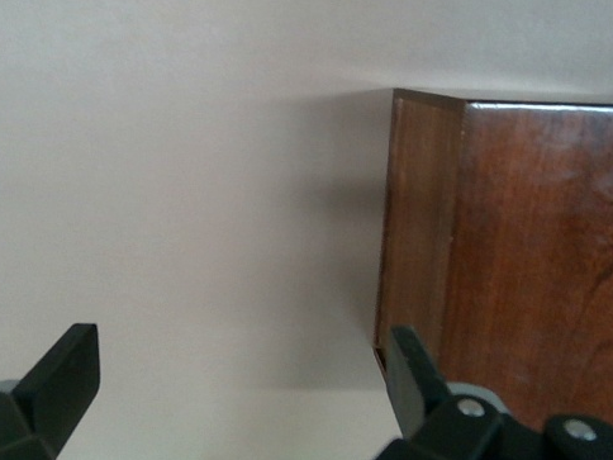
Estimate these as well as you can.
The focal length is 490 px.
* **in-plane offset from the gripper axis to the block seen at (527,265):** 22 centimeters to the right, 4 centimeters down
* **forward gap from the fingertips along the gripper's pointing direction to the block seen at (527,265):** 24 centimeters
